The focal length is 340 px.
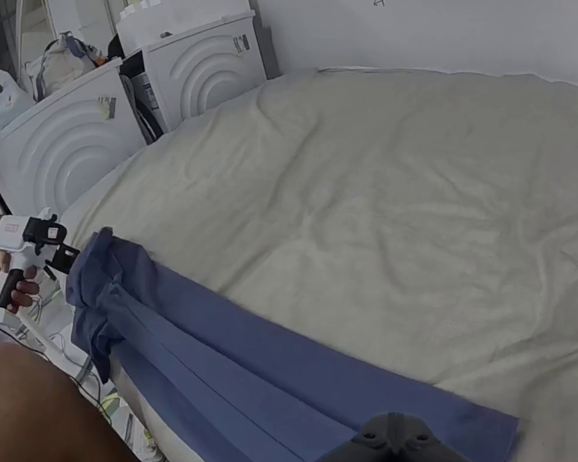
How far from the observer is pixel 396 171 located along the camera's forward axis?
459 mm

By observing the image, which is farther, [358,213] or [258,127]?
[258,127]

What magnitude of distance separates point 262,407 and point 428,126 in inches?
20.83

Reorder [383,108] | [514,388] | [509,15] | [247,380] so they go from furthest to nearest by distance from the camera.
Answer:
[509,15] → [383,108] → [247,380] → [514,388]

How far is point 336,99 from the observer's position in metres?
0.842

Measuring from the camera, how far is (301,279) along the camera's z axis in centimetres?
35.2

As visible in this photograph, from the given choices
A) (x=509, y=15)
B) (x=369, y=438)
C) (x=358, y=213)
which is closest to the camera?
(x=369, y=438)

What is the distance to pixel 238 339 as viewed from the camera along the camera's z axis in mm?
309

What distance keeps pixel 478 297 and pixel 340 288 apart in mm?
130

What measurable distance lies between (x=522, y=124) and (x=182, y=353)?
62.5 cm

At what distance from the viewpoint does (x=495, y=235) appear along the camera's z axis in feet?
0.989

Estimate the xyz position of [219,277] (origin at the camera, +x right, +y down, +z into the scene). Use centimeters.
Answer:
(-8.4, 5.2, 40.5)

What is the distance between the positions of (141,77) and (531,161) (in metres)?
1.318

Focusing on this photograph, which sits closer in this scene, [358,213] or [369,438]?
[369,438]

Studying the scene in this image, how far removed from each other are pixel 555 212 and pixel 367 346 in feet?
0.855

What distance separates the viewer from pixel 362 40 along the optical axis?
1229 mm

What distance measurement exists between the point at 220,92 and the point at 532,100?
120.2 centimetres

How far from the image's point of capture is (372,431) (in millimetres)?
82

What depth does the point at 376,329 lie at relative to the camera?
10.72 inches

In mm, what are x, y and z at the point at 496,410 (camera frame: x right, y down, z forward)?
(135, 123, 178)

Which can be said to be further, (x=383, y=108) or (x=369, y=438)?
(x=383, y=108)

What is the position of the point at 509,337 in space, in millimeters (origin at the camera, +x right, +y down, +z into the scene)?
(168, 83, 214)

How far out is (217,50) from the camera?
134.2 centimetres
